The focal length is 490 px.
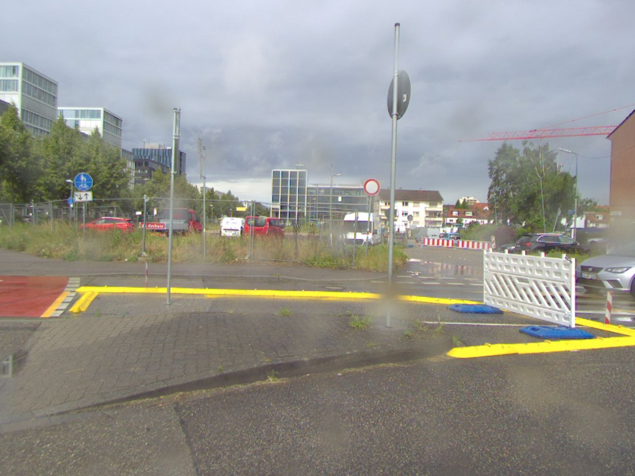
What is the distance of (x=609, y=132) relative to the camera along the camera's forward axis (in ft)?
143

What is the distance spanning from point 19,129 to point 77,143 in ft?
29.6

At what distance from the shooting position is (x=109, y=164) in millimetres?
65340

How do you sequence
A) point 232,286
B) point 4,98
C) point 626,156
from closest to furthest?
point 232,286
point 626,156
point 4,98

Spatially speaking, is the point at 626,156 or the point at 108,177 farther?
the point at 108,177

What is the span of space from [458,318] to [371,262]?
30.3 ft

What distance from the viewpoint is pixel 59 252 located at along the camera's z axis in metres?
15.0

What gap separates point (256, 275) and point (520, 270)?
22.4 feet

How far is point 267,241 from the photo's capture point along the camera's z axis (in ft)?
53.5

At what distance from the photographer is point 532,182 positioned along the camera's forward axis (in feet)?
209

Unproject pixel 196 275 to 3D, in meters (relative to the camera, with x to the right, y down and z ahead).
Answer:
(-3.14, 0.93, 12.50)

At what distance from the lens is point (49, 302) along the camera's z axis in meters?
7.42

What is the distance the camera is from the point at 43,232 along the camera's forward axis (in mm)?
17686

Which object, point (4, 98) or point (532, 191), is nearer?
point (4, 98)

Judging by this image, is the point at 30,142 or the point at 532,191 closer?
the point at 30,142

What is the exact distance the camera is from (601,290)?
8.02 metres

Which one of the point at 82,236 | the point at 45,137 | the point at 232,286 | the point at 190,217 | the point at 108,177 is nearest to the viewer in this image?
the point at 232,286

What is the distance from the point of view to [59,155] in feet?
180

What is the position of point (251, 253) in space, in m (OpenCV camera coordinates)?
(-2.17, 0.48, 15.93)

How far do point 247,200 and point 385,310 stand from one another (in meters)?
10.2

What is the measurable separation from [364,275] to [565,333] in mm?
7197

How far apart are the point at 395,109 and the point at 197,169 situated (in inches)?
378

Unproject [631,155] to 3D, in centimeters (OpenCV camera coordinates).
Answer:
(2469, -632, 4165)
